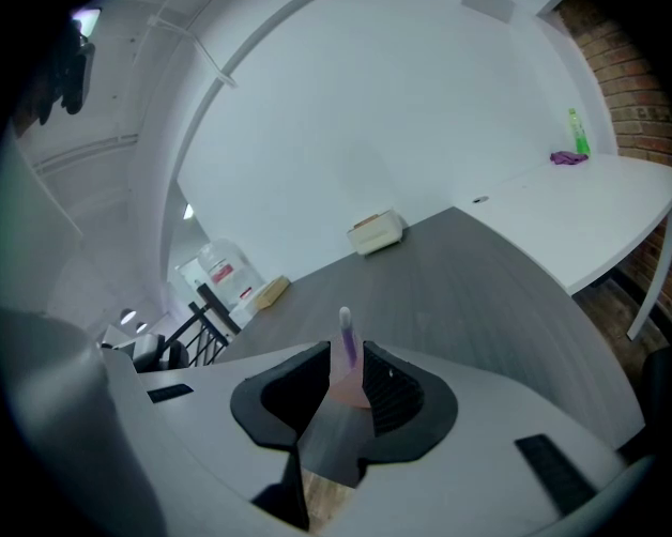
Depth estimate for the surface at (344, 165), please.
A: 12.1 cm
B: 56.0 cm
C: 26.0 cm
-> B
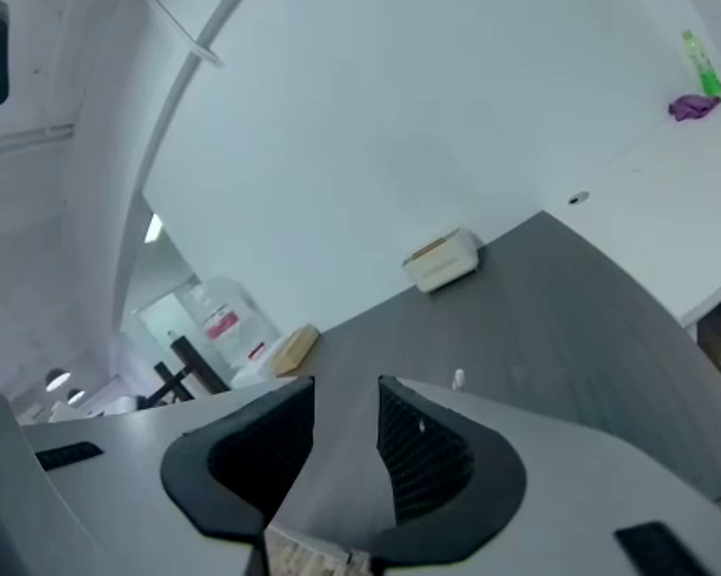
Depth estimate for the surface at (260, 307), please.
A: 27.1 cm
B: 228.6 cm
C: 55.1 cm
D: 112.3 cm
-> D
